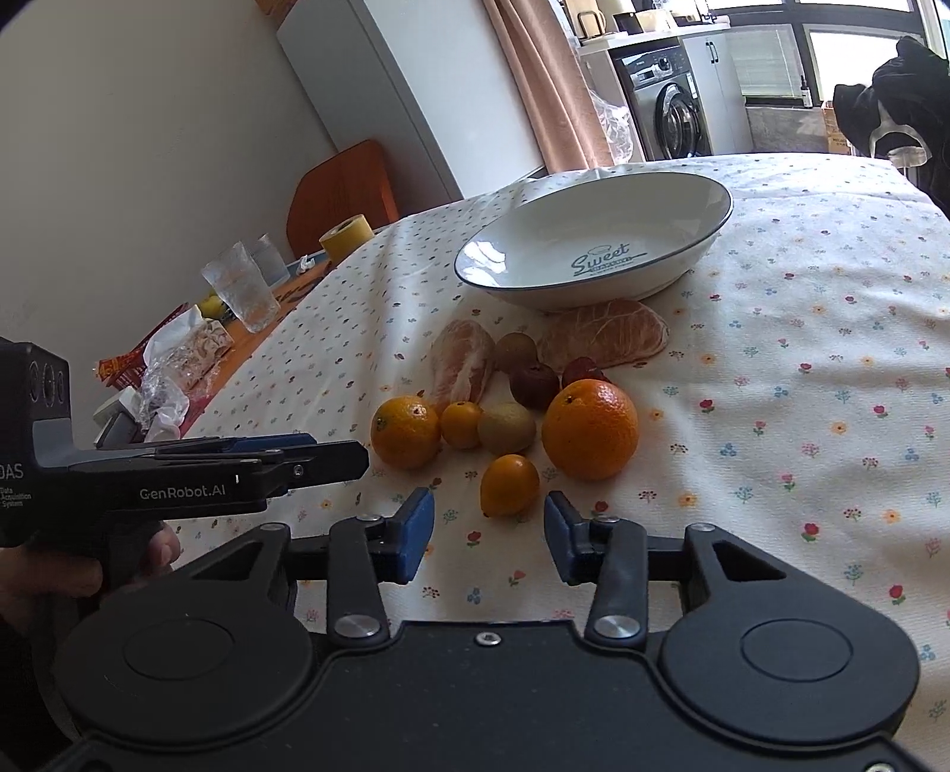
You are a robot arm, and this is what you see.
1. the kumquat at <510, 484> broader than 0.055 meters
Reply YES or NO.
NO
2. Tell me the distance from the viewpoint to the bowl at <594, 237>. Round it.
0.34 meters or so.
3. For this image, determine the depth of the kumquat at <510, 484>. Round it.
0.18 meters.
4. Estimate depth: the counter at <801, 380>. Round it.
The camera is 0.17 meters from the counter at <801, 380>.
